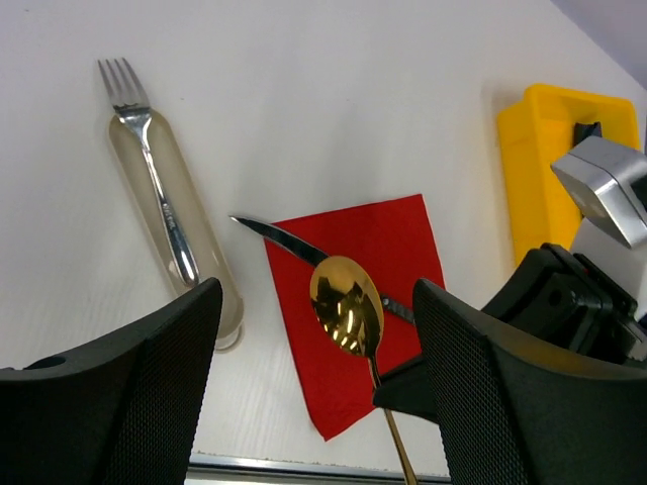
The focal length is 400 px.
Question: How far forward until the jaws are level with the red paper napkin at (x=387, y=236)?
Answer: 19.3 cm forward.

Question: To get my fingers lined up with the yellow tray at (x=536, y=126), which way and how far do I move sideways?
Answer: About 25.9 cm to the right.

Question: how much distance between gripper fingers and the gold spoon
Answer: 5.4 cm in a straight line.

Question: Horizontally speaking, is the red paper napkin right of the tool tip? (yes/no)
Answer: yes

Question: By how much should the gripper move forward to bring its tips level with the silver knife?
Answer: Close to 15.5 cm.

Question: Estimate depth: the fork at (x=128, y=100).
Answer: Approximately 30.2 cm.

